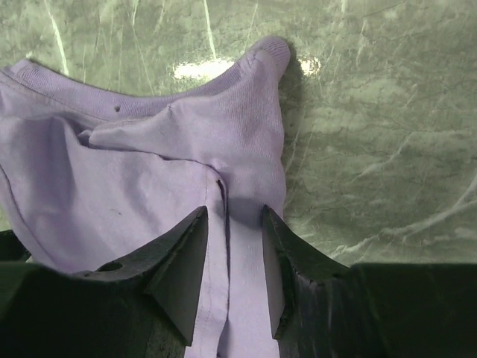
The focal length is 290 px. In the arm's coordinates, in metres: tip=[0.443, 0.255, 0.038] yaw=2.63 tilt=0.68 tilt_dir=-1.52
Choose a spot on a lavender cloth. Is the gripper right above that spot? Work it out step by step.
Lavender cloth: at (98, 179)
Where the gripper would land: (240, 208)
Gap right in the image ≈ -0.096 m
Gap up in the image ≈ 0.006 m
Image right, in the arm's axes = (cos(yaw), sin(yaw)) = (cos(2.63), sin(2.63)) = (-0.872, 0.490)
Image up, in the arm's axes = (-sin(yaw), cos(yaw)) = (-0.490, -0.872)
Move = gap right × image right + gap up × image up = -0.096 × (-0.872, 0.490) + 0.006 × (-0.490, -0.872) = (0.081, -0.052) m
Goal = tip + move = (0.443, 0.255) + (0.081, -0.052) = (0.524, 0.203) m
Distance to move = √(0.081² + (-0.052)²) = 0.096 m
Lined up (within 0.02 m)? 0.096 ≥ 0.02, so no
